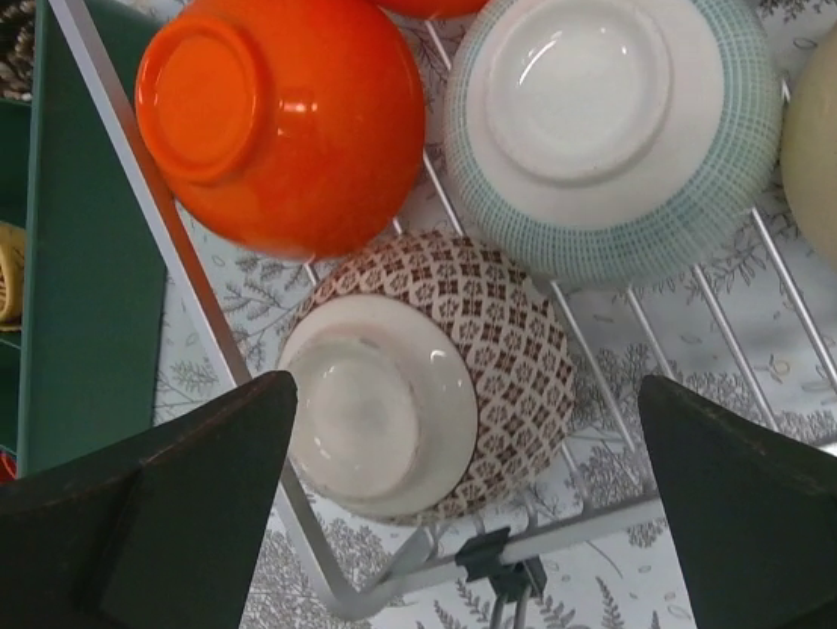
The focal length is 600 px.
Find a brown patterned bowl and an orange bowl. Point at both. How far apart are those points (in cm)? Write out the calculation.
Brown patterned bowl: pixel (461, 281), depth ≈ 19.5 cm
Orange bowl: pixel (280, 96), depth ≈ 18.7 cm
Gap across the image ≈ 8.2 cm
Depth gap = 19.5 - 18.7 = 0.8 cm
Distance = √(gap across the image² + depth gap²) = √(8.2² + 0.8²) = 8.2 cm
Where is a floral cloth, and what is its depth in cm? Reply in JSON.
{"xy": [612, 613], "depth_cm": 27.2}
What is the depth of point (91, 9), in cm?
26.4
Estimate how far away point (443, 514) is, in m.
0.196
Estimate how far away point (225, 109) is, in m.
0.188
